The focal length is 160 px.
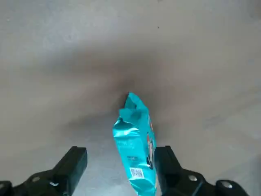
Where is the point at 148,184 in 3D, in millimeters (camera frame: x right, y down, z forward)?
(20, 101, 186)

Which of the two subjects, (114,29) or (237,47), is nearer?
(114,29)

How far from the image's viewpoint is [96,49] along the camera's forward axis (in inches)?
6.79

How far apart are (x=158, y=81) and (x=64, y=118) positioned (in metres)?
0.122

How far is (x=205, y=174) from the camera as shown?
26.9cm

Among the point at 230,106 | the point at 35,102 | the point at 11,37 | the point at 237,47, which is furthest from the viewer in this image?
the point at 230,106

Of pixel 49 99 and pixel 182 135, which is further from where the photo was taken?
pixel 182 135

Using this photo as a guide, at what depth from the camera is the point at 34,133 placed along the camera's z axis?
18.6 cm

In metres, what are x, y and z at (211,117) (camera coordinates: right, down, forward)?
(0.119, 0.027, 0.233)

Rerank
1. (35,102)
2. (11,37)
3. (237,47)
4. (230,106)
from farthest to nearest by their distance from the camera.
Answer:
(230,106) > (237,47) > (35,102) > (11,37)

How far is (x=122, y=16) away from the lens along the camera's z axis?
0.550 ft

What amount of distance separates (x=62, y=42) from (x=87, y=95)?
0.062 meters

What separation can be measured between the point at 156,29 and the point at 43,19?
11.7cm

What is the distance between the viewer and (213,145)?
0.251 m

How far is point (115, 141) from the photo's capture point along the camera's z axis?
0.558 feet

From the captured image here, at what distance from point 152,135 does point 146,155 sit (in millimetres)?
29

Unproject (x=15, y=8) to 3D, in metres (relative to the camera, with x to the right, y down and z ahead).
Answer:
(-0.109, -0.086, 0.147)

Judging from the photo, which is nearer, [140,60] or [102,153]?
[140,60]

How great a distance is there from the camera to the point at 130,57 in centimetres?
18.2

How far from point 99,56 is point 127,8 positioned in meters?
0.059

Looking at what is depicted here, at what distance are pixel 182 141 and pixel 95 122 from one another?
0.131 metres

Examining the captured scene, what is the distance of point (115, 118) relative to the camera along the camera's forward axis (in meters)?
0.202

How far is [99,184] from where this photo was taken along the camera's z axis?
22.9cm
